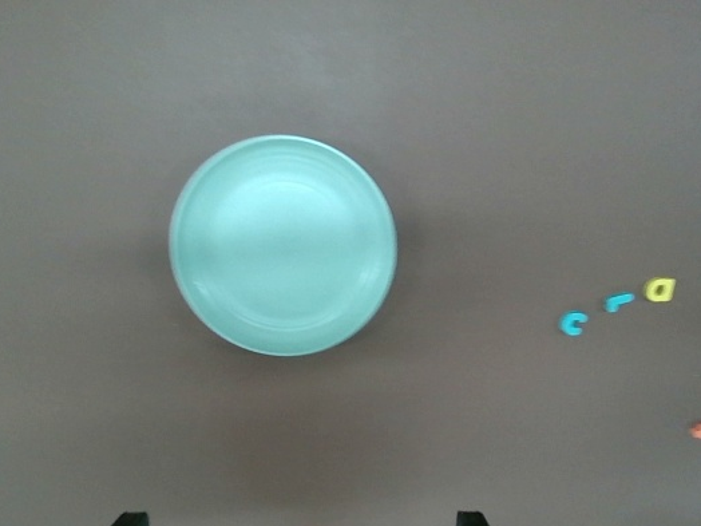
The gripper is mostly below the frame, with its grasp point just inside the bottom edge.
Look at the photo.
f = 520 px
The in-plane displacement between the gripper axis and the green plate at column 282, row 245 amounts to 0.04 metres left and 0.11 metres up.
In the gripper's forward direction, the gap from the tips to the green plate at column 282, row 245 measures 0.32 metres.
